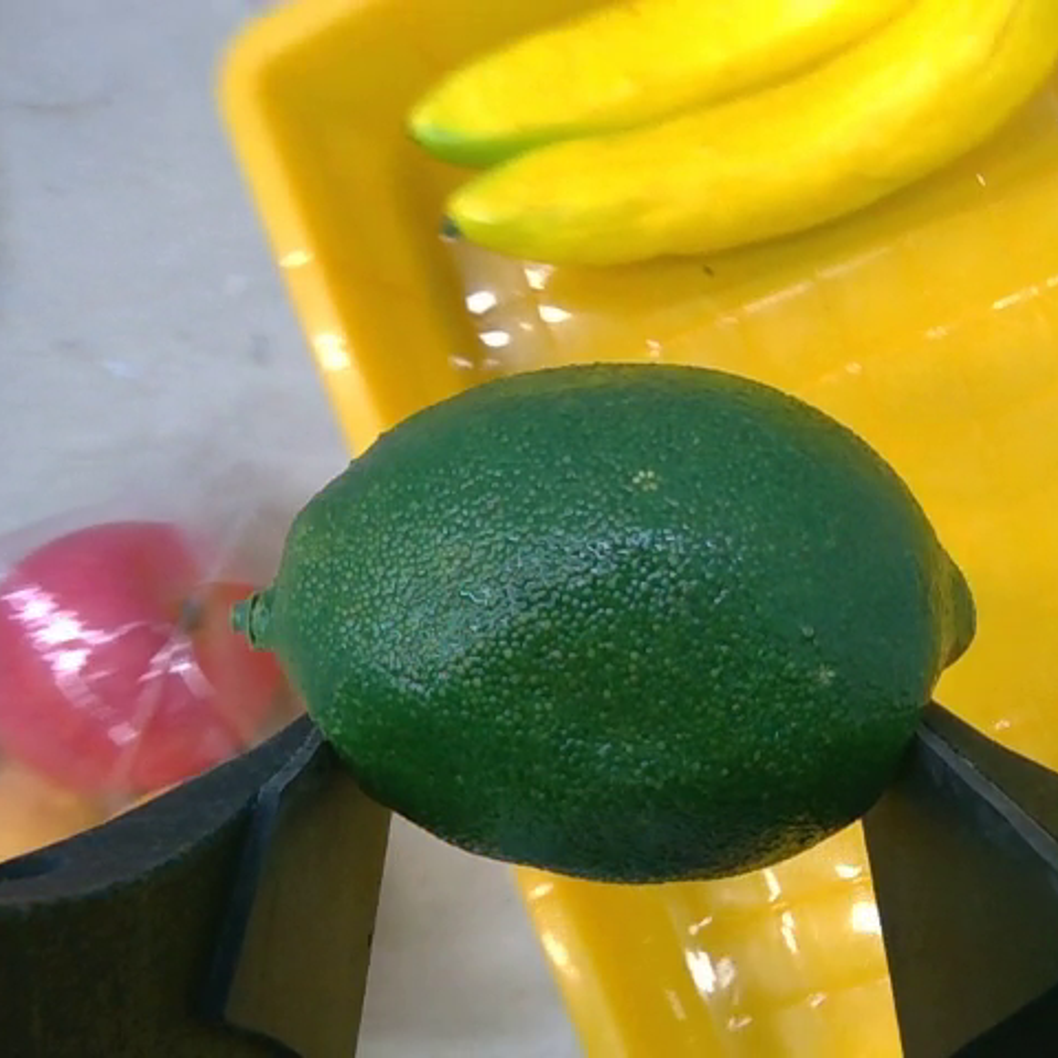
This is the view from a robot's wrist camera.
Input: Suppose the green fruit at pixel (613, 616) and the red fruit at pixel (120, 684) switched positions. On which side of the green fruit at pixel (613, 616) would the red fruit at pixel (120, 684) then be, right or left? Answer in JSON.
Output: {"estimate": "right"}
Input: To slide the green fruit at pixel (613, 616) away from the red fruit at pixel (120, 684), which way should I push it, right or left, from the camera's view? Answer in JSON.
Output: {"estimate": "right"}
Input: Does the red fruit at pixel (120, 684) fall short of being as close to the camera as the green fruit at pixel (613, 616)? Answer in JSON.
Output: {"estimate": "yes"}
Input: If depth keying removed only the more distant of the green fruit at pixel (613, 616) and the red fruit at pixel (120, 684), would the red fruit at pixel (120, 684) stay in the picture? Answer in JSON.
Output: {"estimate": "no"}
